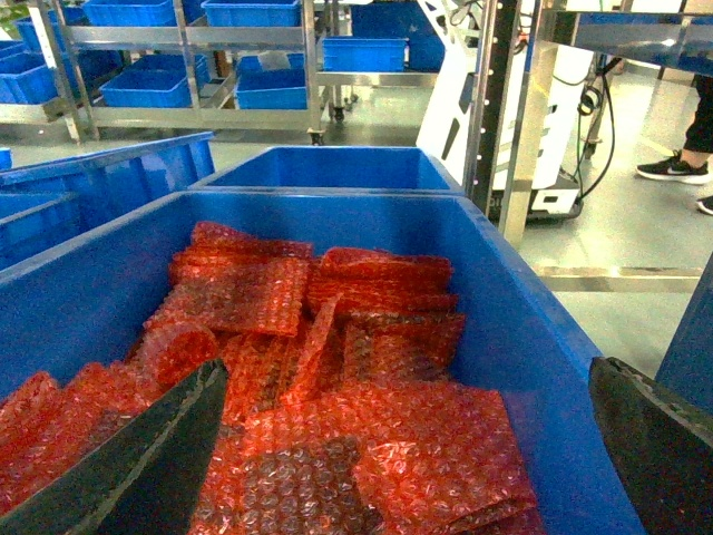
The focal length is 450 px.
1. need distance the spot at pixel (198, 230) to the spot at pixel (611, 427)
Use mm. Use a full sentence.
The spot at pixel (198, 230) and the spot at pixel (611, 427) are 491 mm apart.
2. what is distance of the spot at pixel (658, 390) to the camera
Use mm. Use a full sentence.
By my estimate, the spot at pixel (658, 390) is 86 mm from the camera.
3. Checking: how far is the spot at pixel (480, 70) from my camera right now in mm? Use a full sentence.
Along the camera's viewing axis, the spot at pixel (480, 70) is 734 mm out.
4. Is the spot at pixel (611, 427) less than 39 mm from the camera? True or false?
false
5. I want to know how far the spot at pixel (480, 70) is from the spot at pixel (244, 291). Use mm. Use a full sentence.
The 3D distance between the spot at pixel (480, 70) and the spot at pixel (244, 291) comes to 556 mm.
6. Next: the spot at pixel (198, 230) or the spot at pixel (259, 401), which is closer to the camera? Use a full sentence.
Between the spot at pixel (198, 230) and the spot at pixel (259, 401), the one closer to the camera is the spot at pixel (259, 401).
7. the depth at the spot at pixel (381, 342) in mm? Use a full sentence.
The z-distance from the camera to the spot at pixel (381, 342) is 416 mm.
